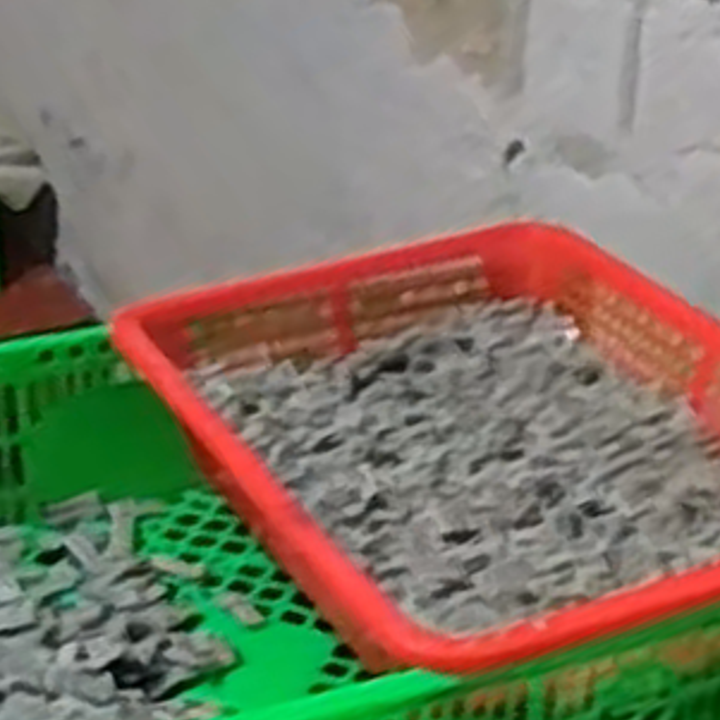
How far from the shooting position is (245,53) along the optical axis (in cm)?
125.2

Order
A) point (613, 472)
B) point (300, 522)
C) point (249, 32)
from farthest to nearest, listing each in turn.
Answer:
point (249, 32) > point (613, 472) > point (300, 522)

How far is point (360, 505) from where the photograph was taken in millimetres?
719

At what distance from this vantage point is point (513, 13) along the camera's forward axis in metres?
0.97

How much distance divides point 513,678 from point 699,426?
0.20 meters

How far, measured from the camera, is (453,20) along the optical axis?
3.357 ft

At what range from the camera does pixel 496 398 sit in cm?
76.2

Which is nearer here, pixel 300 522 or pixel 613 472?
pixel 300 522

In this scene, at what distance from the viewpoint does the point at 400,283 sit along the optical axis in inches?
32.05

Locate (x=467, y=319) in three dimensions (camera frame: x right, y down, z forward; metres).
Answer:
(0.049, -0.018, 0.811)

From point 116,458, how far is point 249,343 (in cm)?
7.9

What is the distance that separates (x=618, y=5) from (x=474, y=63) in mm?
134

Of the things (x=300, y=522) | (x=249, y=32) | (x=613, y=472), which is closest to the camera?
(x=300, y=522)

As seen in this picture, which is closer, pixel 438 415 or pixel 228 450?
pixel 228 450

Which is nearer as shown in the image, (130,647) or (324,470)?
(130,647)

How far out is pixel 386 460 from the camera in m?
0.75

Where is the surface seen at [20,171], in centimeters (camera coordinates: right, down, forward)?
(-30.6, -17.0, 157.3)

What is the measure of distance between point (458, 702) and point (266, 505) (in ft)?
0.34

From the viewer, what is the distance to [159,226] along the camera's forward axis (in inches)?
55.02

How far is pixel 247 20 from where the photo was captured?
4.052ft

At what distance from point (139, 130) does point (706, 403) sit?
763 mm

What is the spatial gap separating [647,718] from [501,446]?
0.17 metres

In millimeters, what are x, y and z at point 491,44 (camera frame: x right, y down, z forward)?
(72, -175, 994)
